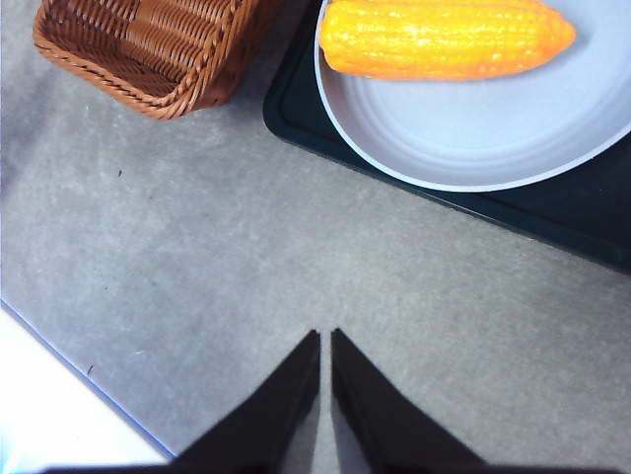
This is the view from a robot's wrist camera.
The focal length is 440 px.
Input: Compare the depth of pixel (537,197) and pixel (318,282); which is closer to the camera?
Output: pixel (537,197)
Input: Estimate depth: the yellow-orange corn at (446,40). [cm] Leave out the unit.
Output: 23.5
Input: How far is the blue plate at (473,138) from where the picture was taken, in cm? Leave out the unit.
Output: 25.9
